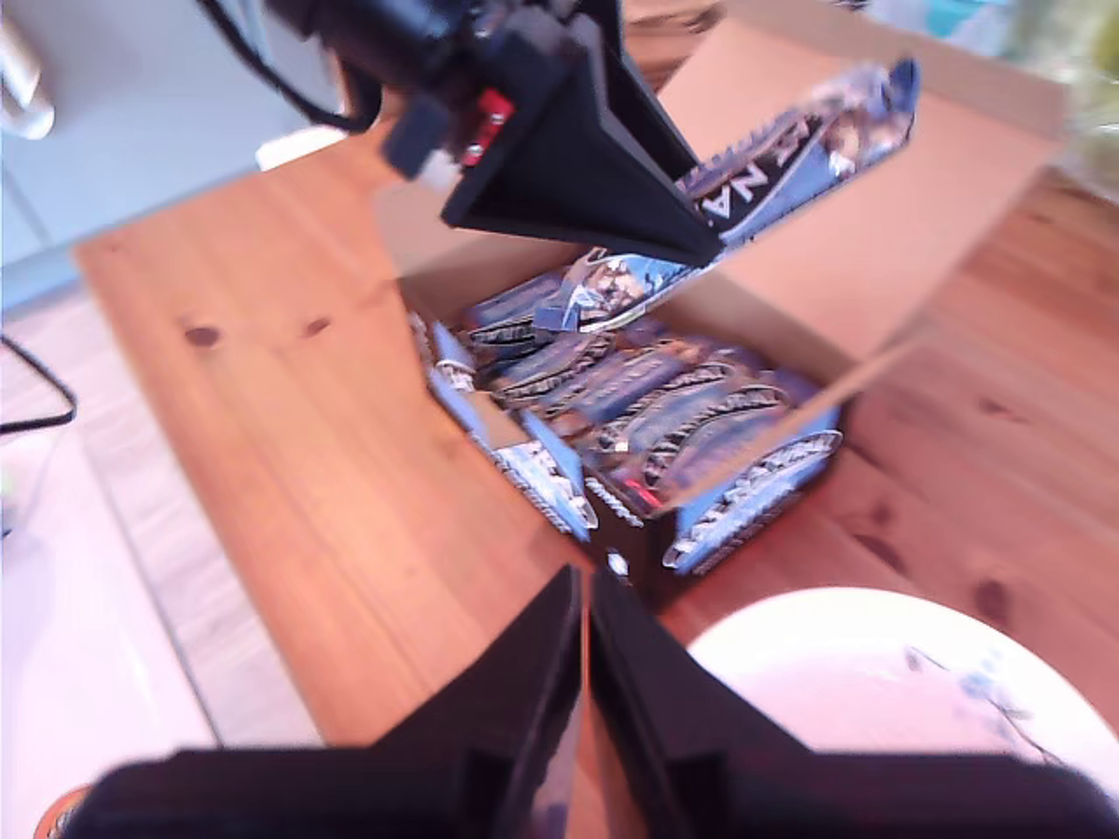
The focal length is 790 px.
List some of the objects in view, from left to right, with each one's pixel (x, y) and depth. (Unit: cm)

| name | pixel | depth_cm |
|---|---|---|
| open cardboard box | [833, 294] | 40.6 |
| white plate | [841, 670] | 36.4 |

